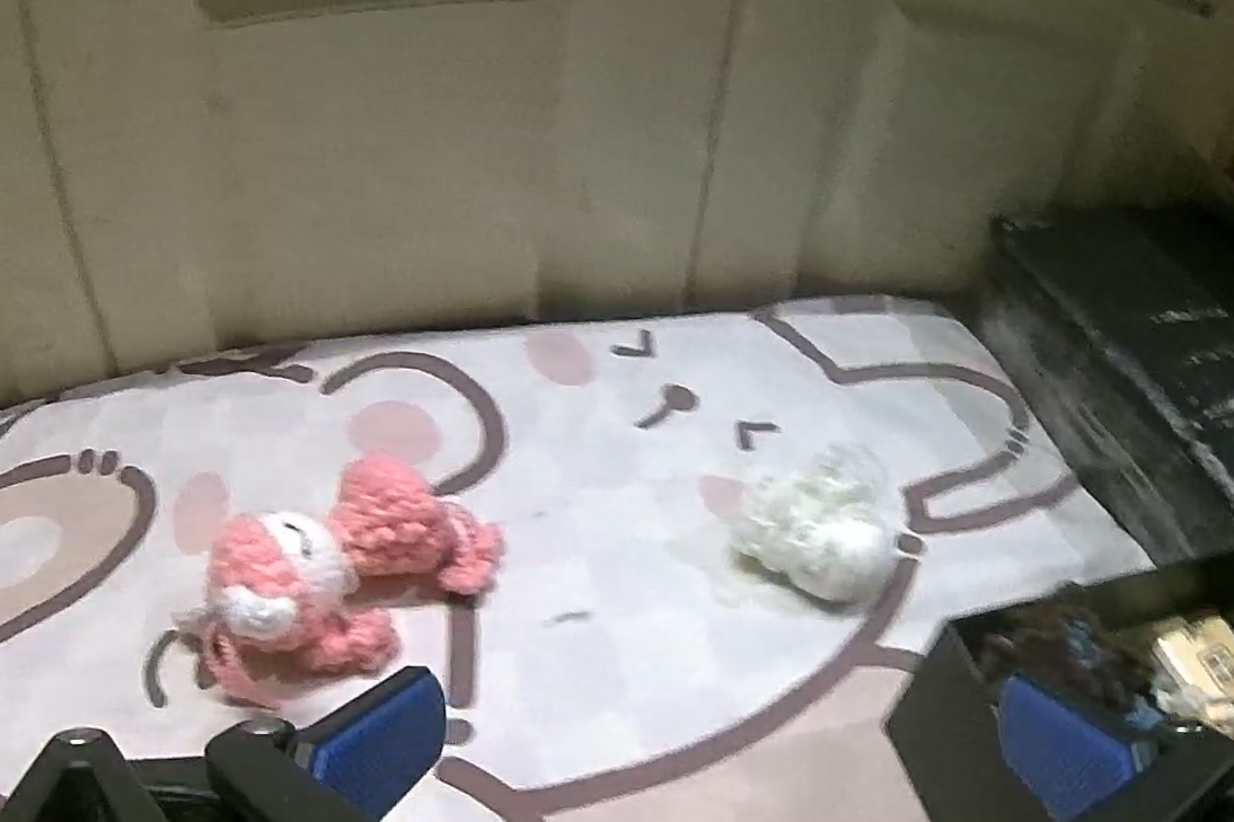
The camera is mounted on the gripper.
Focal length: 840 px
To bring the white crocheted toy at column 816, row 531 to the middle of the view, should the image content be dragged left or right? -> Left
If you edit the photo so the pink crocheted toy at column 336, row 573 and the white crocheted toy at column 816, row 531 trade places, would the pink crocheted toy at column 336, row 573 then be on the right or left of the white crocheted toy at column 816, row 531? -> Right
